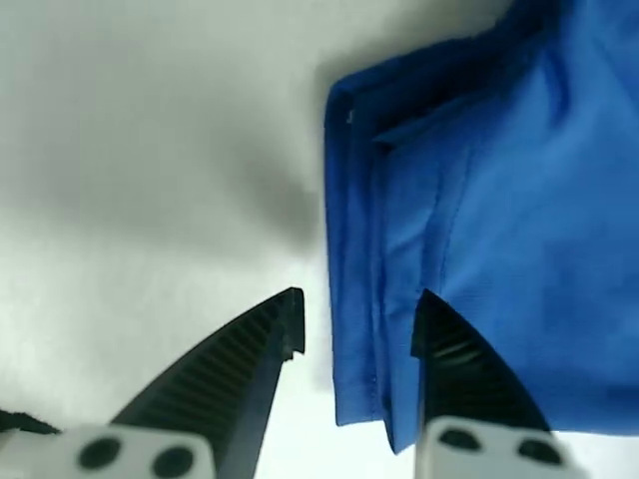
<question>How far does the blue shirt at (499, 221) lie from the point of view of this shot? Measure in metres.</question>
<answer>0.130 m</answer>
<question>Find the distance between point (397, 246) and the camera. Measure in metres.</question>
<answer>0.133 m</answer>
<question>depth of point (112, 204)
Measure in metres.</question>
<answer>0.129 m</answer>
